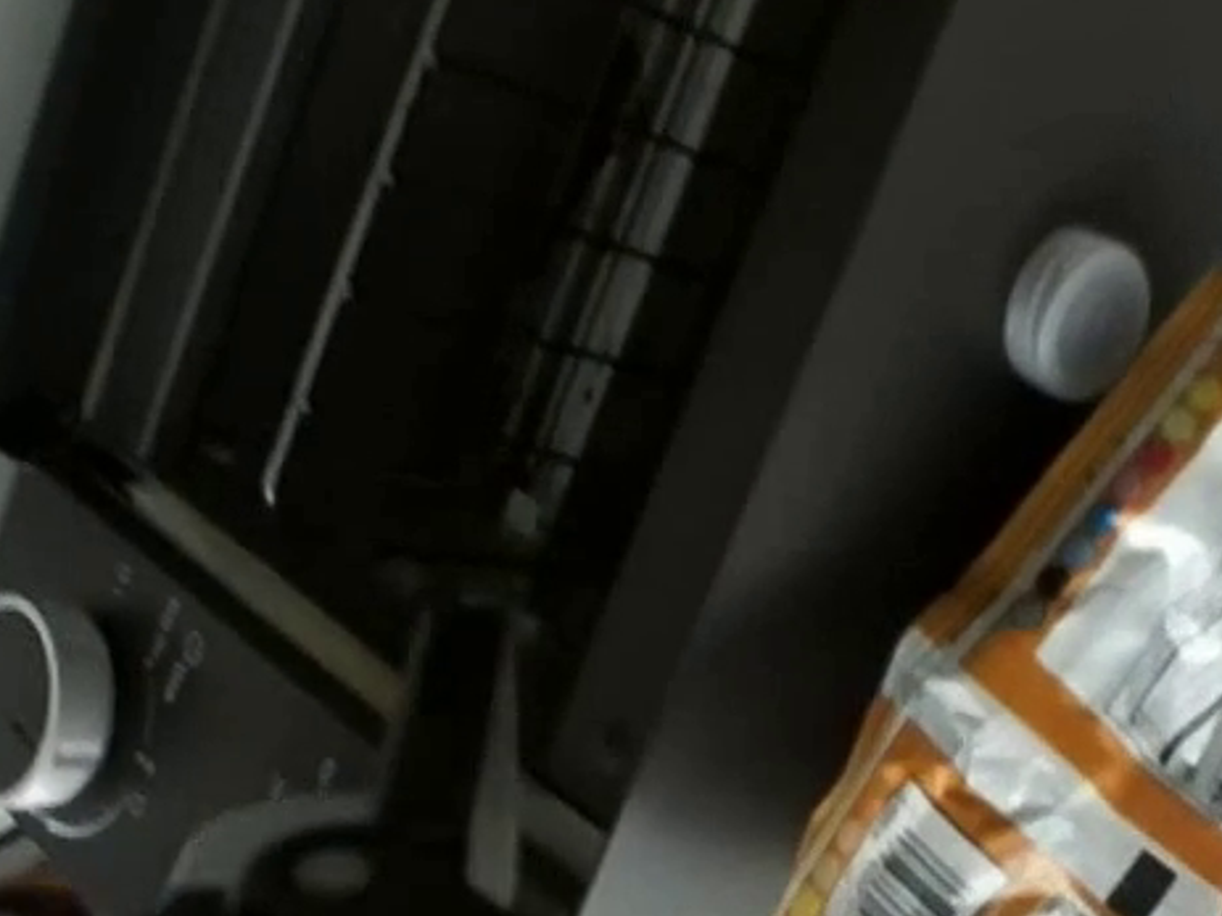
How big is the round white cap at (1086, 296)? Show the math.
True size ≈ 2.8 cm
Opposite edges: (1039, 390), (1115, 239)
Size in pixels = √((1115 − 1039)² + (390 − 239)²) = 169 px
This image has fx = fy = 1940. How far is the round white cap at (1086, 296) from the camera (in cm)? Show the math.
Distance = focal length × true size / size in pixels = 1940 × 2.8 / 169 = 32.1 cm
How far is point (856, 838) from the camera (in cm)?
32.1
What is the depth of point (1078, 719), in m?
0.319
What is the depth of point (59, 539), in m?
0.405
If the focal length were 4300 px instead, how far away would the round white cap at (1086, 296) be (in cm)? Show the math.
Distance = focal length × true size / size in pixels = 4300 × 2.8 / 169 = 71.2 cm
